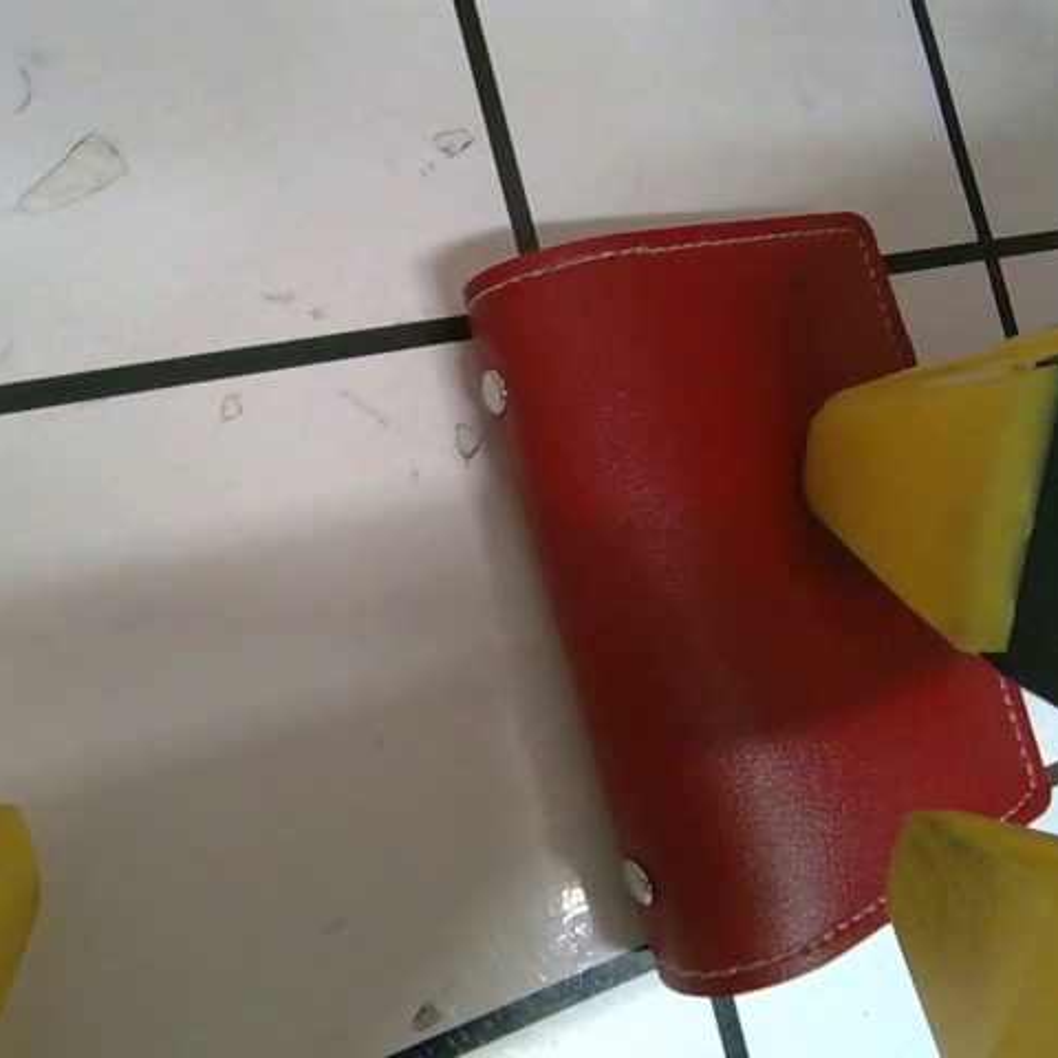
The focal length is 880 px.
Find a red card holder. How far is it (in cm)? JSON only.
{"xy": [774, 710], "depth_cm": 12.2}
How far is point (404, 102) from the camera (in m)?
0.136
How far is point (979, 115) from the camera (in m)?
0.176
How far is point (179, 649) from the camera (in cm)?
11.6
